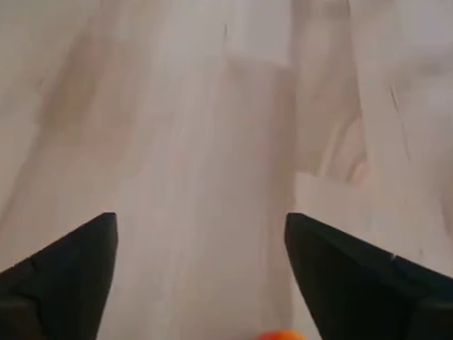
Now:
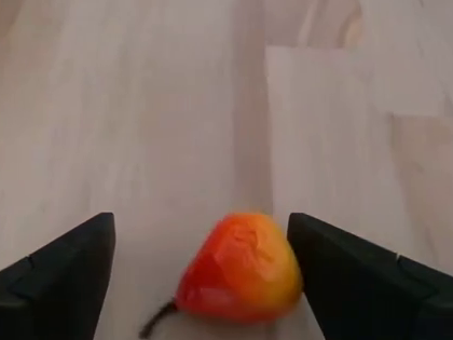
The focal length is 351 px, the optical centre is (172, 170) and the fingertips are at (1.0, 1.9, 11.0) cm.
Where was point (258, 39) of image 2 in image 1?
[289, 163]
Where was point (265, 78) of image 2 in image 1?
[294, 198]
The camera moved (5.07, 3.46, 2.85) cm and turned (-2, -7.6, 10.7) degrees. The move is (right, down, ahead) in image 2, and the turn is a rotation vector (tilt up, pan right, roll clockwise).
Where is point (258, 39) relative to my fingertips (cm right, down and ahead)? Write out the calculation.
In image 1: (289, 163)
Lens distortion: small
Corrected for the turn = (289, 163) rotated by (2, 7.6, -10.7) degrees = (339, 123)
Parallax in y = 123 - 39 = 84 px
Pixels from centre = 123 - 170 = -47 px
Depth = (focal length * move down - pixels from centre * move ahead) / parallax = (351 * 3.46 - (-47) * 2.85) / 84 = (1214.46 - (-133.95)) / 84 = 1348.41 / 84 = 16.1 cm
Right of the camera = (x - centre x) * depth / focal length = (258 - 172) * 16.1 / 351 = 3.9 cm
Down from the camera = (y - centre y) * depth / focal length = (39 - 170) * 16.1 / 351 = -6.0 cm
From the fingertips = (right, down, depth) - fingertips = (3.9, -6.0, 16.1) - (1.0, 1.9, 11.0) = (2.9, -7.9, 5.1) cm
Would the fingertips close on that exact spot? no
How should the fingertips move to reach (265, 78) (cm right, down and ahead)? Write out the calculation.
In image 1: (294, 198)
Lens distortion: small
Corrected for the turn = (294, 198) rotated by (2, 7.6, -10.7) degrees = (351, 158)
Parallax in x = 351 - 265 = 86 px
Pixels from centre = 351 - 172 = 179 px
Depth = (focal length * move right - pixels from centre * move ahead) / parallax = (351 * 5.07 - 179 * 2.85) / 86 = (1779.57 - 510.15) / 86 = 1269.42 / 86 = 14.8 cm
Right of the camera = (x - centre x) * depth / focal length = (265 - 172) * 14.8 / 351 = 3.9 cm
Down from the camera = (y - centre y) * depth / focal length = (78 - 170) * 14.8 / 351 = -3.9 cm
From the fingertips = (right, down, depth) - fingertips = (3.9, -3.9, 14.8) - (1.0, 1.9, 11.0) = (2.9, -5.8, 3.8) cm
Would the fingertips close on that exact spot? no
